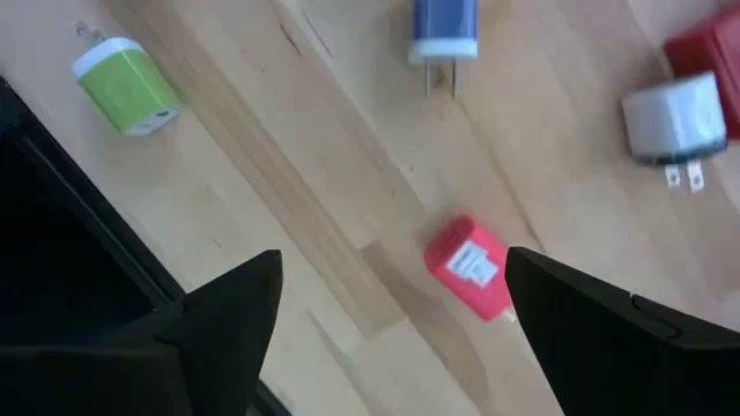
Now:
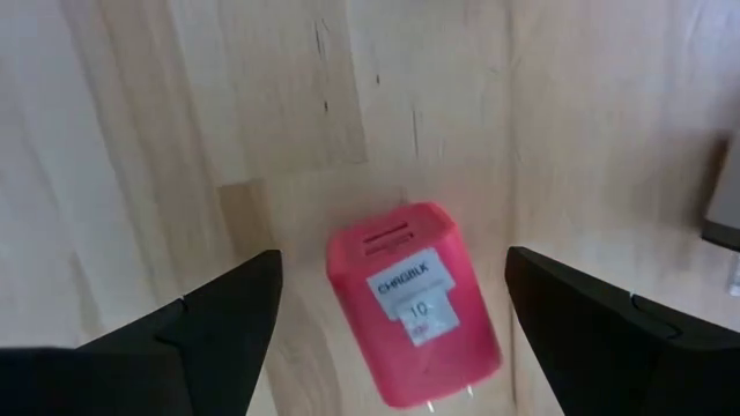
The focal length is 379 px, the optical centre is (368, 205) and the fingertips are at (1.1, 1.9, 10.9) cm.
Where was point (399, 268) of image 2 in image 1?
[458, 254]
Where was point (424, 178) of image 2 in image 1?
[457, 201]
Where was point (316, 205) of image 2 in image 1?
[409, 238]
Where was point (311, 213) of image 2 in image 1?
[408, 244]
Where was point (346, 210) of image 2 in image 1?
[424, 235]
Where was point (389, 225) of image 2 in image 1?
[447, 235]
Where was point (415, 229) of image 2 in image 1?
[460, 232]
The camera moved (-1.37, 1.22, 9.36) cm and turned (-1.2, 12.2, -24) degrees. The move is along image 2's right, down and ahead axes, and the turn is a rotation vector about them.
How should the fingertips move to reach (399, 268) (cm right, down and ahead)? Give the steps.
Same point in image 1: (458, 254)
Lens distortion: small
Corrected for the turn = (458, 254) rotated by (1.2, -12.2, 24) degrees = (353, 260)
Parallax in x = 353 - 399 = -46 px
Pixels from centre = 353 - 368 = -15 px
Depth = (focal length · move right - pixels from centre · move ahead) / parallax = (379 · (-1.37) - (-15) · 9.36) / (-46) = (-519.23 - (-140.4)) / (-46) = -378.83 / (-46) = 8.2 cm
Right of the camera = (x - centre x) · depth / focal length = (399 - 368) · 8.2 / 379 = 0.7 cm
Down from the camera = (y - centre y) · depth / focal length = (268 - 205) · 8.2 / 379 = 1.4 cm
Offset = (right, down, depth) - fingertips = (0.7, 1.4, 8.2) - (1.1, 1.9, 10.9) = (-0.4, -0.5, -2.7) cm
Between the fingers? maybe
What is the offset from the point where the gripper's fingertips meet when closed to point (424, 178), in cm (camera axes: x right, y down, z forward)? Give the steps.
Same point in image 1: (457, 201)
Lens distortion: small
Corrected for the turn = (457, 201) rotated by (1.2, -12.2, 24) degrees = (373, 213)
Parallax in x = 373 - 424 = -51 px
Pixels from centre = 373 - 368 = 5 px
Depth = (focal length · move right - pixels from centre · move ahead) / parallax = (379 · (-1.37) - 5 · 9.36) / (-51) = (-519.23 - 46.8) / (-51) = -566.03 / (-51) = 11.1 cm
Right of the camera = (x - centre x) · depth / focal length = (424 - 368) · 11.1 / 379 = 1.6 cm
Down from the camera = (y - centre y) · depth / focal length = (178 - 205) · 11.1 / 379 = -0.8 cm
Offset = (right, down, depth) - fingertips = (1.6, -0.8, 11.1) - (1.1, 1.9, 10.9) = (0.5, -2.7, 0.2) cm
Between the fingers? no
